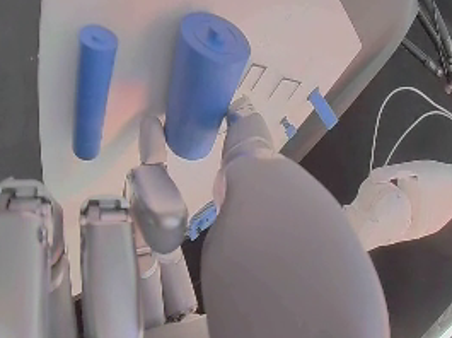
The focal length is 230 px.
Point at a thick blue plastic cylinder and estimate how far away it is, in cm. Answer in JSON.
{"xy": [98, 46], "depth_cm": 6.8}
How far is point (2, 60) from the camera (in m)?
0.06
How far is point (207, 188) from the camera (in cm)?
29.6
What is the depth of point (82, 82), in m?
0.07
